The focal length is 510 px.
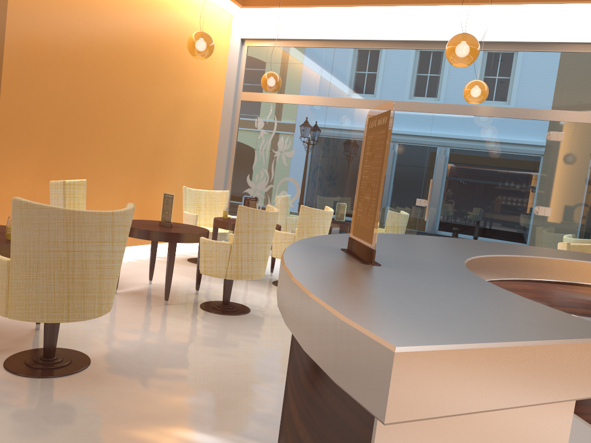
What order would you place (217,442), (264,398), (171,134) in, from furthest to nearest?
(171,134) → (264,398) → (217,442)

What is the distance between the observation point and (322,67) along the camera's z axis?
802 cm

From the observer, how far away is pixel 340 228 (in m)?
7.96

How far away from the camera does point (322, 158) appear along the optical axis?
805cm

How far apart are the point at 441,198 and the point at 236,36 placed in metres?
4.27

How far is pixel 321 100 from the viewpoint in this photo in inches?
316

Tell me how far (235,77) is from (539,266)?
7.18m

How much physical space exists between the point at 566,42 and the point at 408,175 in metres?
2.64

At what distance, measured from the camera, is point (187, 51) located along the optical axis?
7.55 metres

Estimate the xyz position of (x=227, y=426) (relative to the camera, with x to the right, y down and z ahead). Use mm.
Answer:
(-349, 1046, 2609)

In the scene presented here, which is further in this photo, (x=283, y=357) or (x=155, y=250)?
(x=155, y=250)

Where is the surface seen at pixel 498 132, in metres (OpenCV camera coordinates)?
(2.80, -1.23, 7.04)

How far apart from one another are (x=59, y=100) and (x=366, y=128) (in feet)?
16.8

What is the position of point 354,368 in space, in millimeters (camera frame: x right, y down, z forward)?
(80, 200, 695)

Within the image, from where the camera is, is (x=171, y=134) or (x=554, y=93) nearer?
(x=554, y=93)

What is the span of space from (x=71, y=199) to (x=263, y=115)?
3.94 metres

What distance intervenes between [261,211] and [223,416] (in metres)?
2.09

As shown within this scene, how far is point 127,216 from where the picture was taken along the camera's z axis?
119 inches

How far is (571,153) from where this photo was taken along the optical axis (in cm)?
670

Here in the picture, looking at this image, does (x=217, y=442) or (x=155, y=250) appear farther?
(x=155, y=250)

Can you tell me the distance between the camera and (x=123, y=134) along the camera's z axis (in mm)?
6604

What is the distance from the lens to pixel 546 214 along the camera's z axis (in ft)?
22.4

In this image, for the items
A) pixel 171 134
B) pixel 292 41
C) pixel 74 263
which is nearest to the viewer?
pixel 74 263
